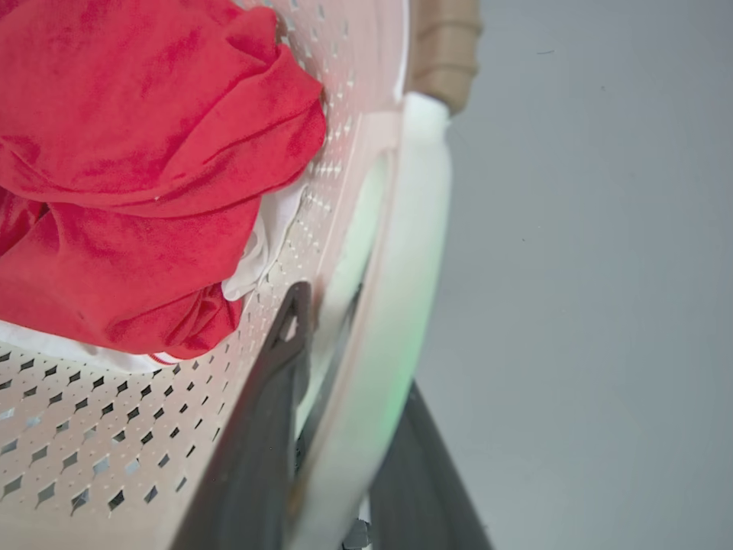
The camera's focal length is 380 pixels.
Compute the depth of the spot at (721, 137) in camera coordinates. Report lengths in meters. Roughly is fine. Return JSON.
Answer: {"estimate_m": 0.44}
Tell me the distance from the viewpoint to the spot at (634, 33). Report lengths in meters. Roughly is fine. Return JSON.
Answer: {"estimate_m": 0.41}
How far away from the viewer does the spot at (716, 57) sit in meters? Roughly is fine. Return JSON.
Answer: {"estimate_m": 0.43}
